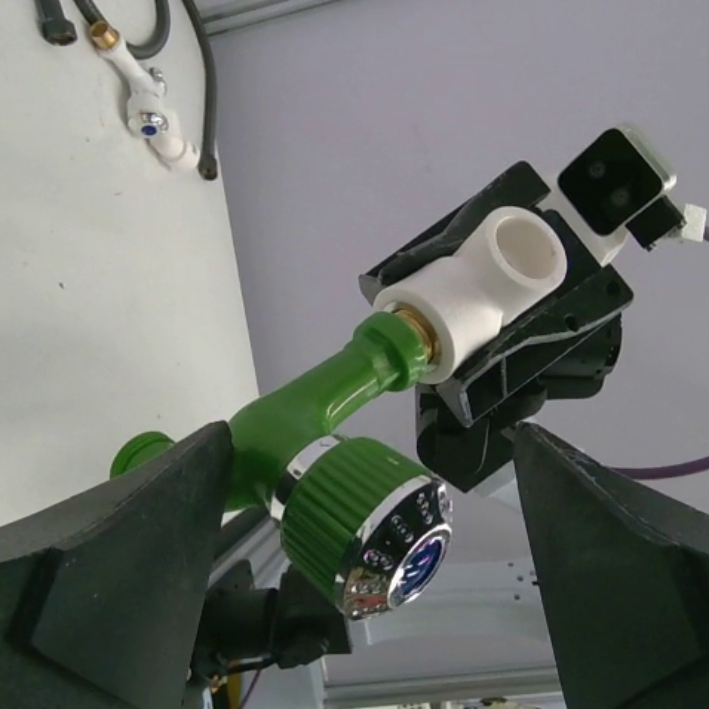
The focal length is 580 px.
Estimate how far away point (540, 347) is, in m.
0.26
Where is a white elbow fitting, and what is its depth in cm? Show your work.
Pixel: (509, 266)
Opposite edges: (452, 255), (503, 326)
Apparent size = sqrt((503 - 452)**2 + (326 - 255)**2) = 87 px
Actual size ~ 3.1 cm
Distance from the camera = focal length * actual size / apparent size = 580 * 3.1 / 87 = 20.7 cm
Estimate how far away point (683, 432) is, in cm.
78.8
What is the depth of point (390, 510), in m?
0.13
